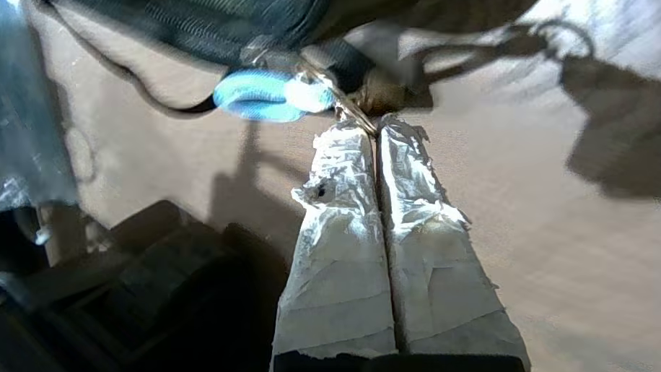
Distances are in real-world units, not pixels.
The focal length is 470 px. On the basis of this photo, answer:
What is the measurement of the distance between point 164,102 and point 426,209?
432 millimetres

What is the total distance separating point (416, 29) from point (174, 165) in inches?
12.42

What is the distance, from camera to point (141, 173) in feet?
1.795

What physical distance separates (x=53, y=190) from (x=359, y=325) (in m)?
0.710

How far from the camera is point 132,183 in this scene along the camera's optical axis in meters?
0.568

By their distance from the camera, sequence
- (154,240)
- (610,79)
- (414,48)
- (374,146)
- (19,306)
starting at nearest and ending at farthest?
1. (374,146)
2. (610,79)
3. (414,48)
4. (19,306)
5. (154,240)

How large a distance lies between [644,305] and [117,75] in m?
0.510

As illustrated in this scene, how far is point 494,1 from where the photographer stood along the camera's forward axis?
0.253 meters

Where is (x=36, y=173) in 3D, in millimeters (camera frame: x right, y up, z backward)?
(-404, 17, -639)

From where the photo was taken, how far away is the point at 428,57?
28.9 cm

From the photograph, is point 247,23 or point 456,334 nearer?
point 456,334

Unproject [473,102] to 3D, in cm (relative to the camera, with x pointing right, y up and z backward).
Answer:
(8.8, 5.1, -28.3)

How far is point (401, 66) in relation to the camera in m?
0.302

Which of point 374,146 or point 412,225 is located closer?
point 412,225

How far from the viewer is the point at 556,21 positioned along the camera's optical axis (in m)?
0.240

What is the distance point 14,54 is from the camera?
0.568 metres

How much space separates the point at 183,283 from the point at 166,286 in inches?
0.55

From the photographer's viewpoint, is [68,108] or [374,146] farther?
[68,108]

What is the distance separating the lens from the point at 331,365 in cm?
6.8

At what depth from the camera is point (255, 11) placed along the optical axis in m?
0.146

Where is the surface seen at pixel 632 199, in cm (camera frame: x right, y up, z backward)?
(16.6, -0.7, -25.3)

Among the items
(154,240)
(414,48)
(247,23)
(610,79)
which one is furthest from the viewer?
(154,240)

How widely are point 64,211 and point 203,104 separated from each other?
0.440 meters
